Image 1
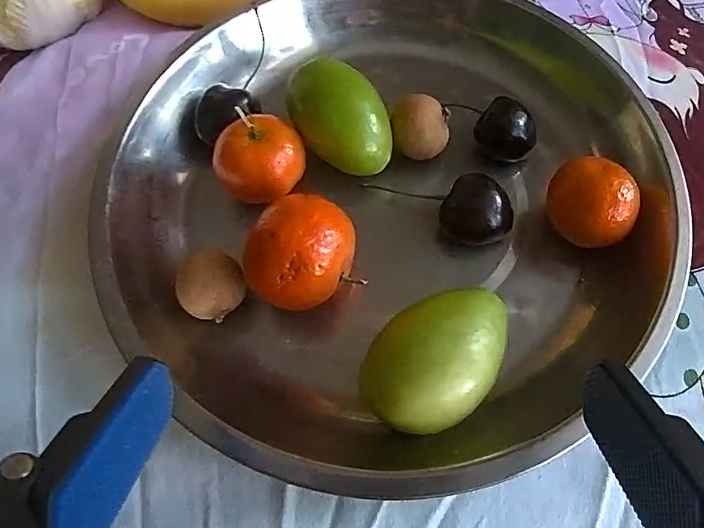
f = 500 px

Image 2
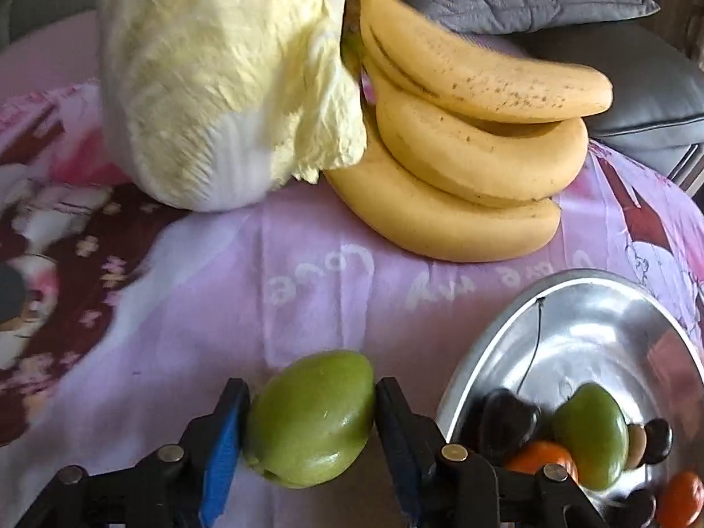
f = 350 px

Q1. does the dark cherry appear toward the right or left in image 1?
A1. left

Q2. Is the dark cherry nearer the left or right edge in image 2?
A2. right

